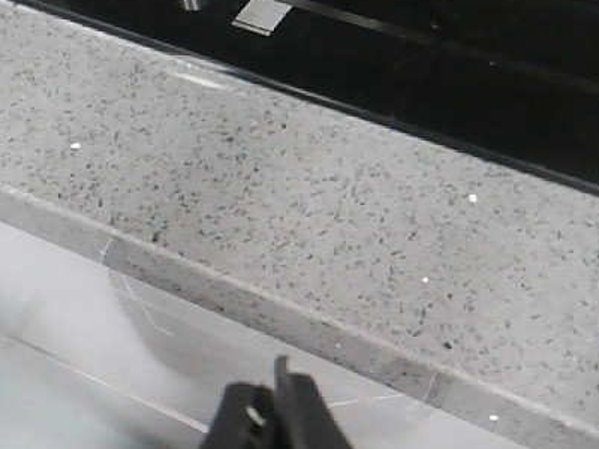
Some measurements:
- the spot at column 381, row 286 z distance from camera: 26.3 cm
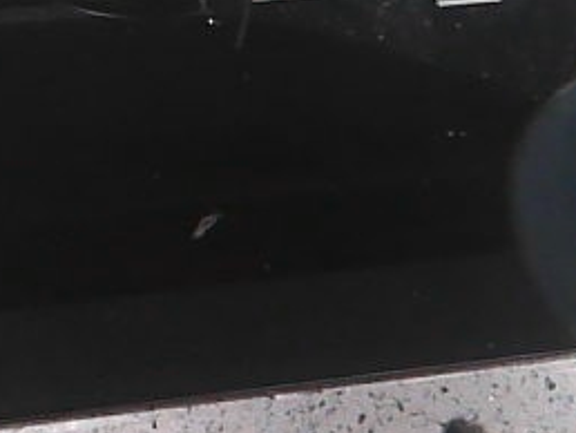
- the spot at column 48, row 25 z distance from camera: 30.8 cm
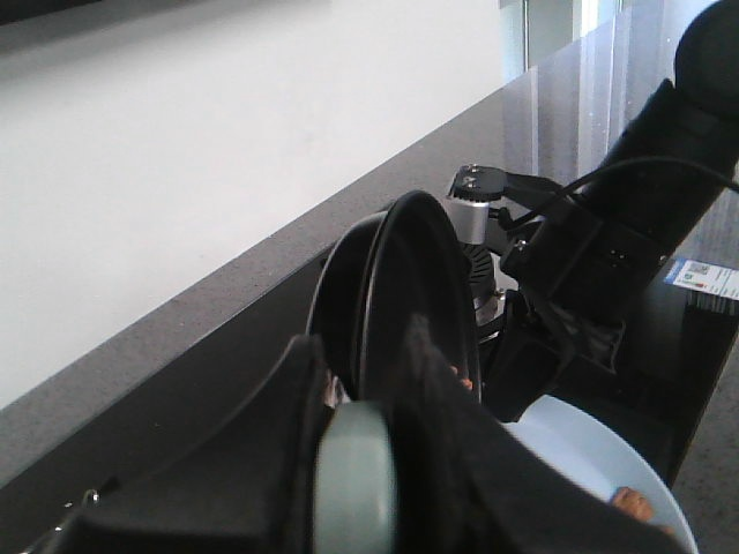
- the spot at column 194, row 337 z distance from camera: 58.7 cm
